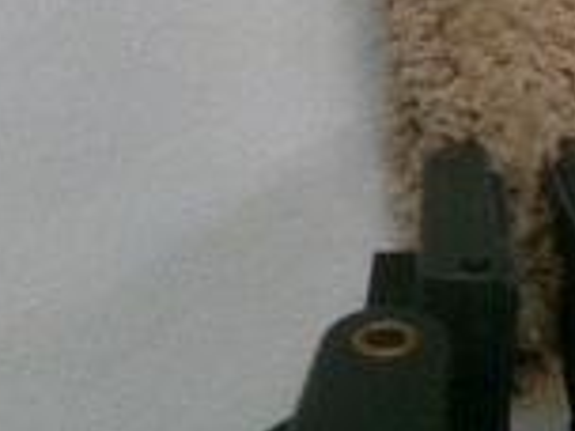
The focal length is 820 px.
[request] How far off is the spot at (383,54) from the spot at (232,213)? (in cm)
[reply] about 3.2 centimetres
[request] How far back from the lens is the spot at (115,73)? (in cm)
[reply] about 12.1 centimetres
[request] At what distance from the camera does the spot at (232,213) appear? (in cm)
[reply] about 11.4 centimetres
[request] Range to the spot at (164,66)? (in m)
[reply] about 0.121 metres
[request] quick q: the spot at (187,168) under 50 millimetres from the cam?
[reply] no
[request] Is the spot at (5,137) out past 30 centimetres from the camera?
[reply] no
